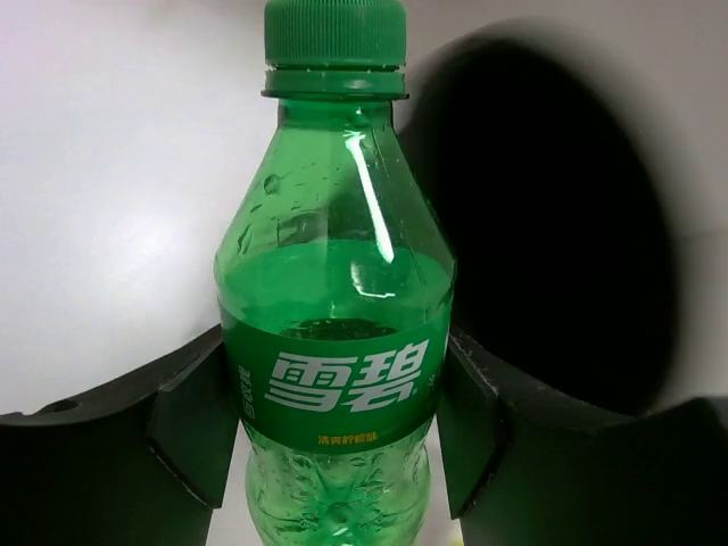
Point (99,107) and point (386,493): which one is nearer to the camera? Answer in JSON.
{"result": "point (386,493)"}
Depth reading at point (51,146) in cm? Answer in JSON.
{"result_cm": 38.1}
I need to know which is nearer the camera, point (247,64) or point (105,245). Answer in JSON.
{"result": "point (105,245)"}
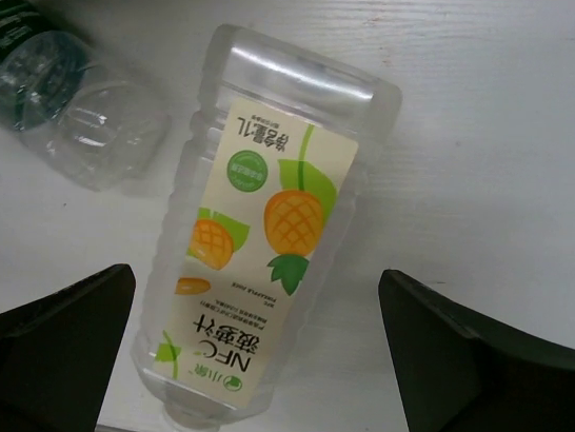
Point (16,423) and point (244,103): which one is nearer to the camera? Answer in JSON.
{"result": "point (16,423)"}
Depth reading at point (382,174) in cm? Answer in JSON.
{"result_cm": 23.4}
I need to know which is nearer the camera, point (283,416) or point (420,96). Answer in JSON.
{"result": "point (420,96)"}
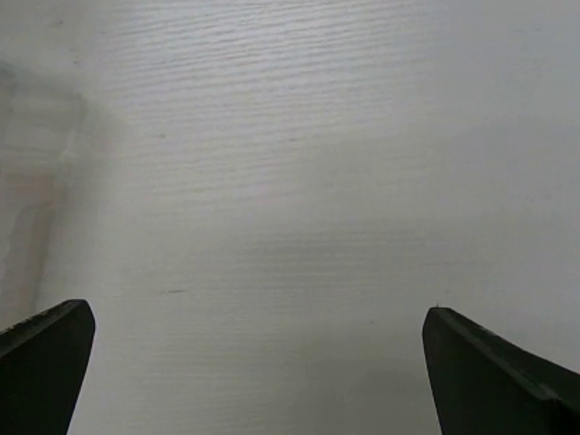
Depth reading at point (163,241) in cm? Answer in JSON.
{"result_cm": 28.8}
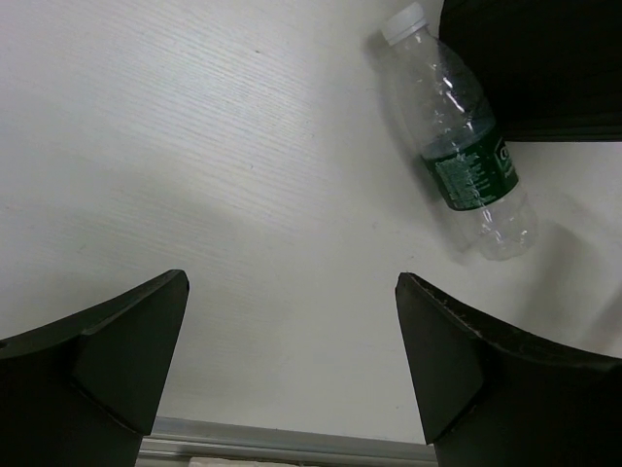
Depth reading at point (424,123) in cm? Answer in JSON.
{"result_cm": 30.8}
